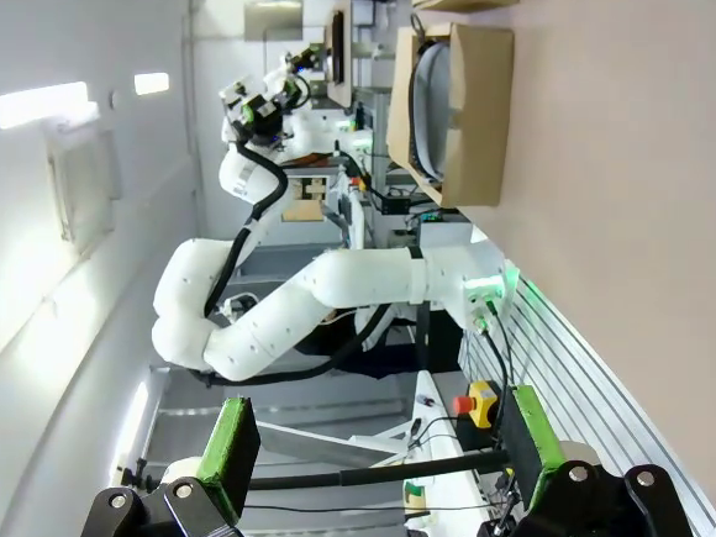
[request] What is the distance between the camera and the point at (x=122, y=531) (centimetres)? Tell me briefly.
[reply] Measured from the camera, the point at (x=122, y=531) is 8.1 centimetres away.
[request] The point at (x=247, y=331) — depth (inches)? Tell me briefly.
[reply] The z-distance from the camera to the point at (x=247, y=331) is 33.0 inches.
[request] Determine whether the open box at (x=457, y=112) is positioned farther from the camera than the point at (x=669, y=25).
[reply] yes
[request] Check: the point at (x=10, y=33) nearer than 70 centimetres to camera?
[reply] no
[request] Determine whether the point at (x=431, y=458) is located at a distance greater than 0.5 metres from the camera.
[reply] yes
